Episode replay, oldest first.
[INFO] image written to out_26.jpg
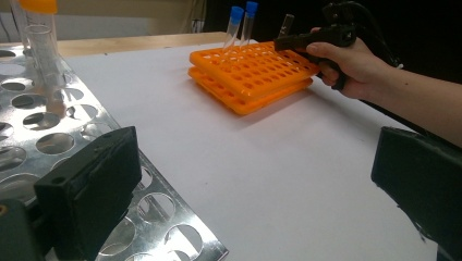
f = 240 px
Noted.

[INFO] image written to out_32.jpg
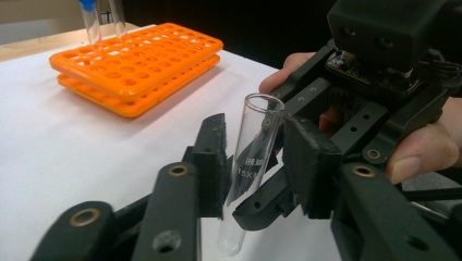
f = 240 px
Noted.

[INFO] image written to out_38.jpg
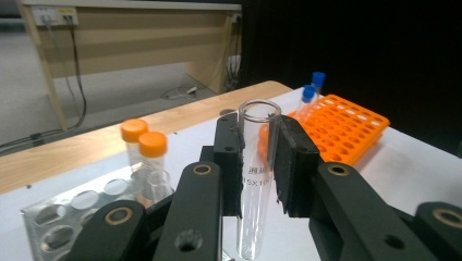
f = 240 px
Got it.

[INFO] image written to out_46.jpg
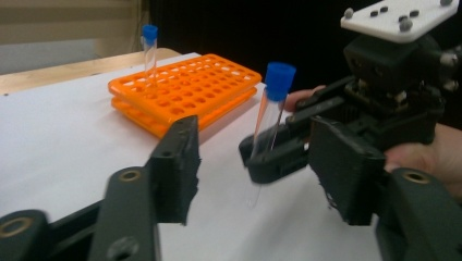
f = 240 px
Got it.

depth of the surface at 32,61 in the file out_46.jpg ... 1.741 m
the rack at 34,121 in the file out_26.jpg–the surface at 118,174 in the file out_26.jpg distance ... 0.117 m
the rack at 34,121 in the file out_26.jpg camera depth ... 0.147 m
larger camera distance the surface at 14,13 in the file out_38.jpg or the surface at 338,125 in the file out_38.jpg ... The surface at 14,13 in the file out_38.jpg
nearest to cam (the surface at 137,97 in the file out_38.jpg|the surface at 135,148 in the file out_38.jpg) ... The surface at 135,148 in the file out_38.jpg
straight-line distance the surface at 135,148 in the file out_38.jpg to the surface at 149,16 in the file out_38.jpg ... 1.446 m
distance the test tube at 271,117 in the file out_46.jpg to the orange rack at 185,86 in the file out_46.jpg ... 0.227 m
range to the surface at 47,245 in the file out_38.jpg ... 0.157 m
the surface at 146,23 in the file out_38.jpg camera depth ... 1.403 m
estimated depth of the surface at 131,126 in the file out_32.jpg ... 0.282 m
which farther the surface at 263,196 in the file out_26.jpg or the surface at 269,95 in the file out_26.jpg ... The surface at 269,95 in the file out_26.jpg
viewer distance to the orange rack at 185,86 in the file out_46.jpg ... 0.344 m
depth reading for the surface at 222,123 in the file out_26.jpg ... 0.324 m
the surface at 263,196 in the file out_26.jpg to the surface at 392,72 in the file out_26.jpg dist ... 0.295 m
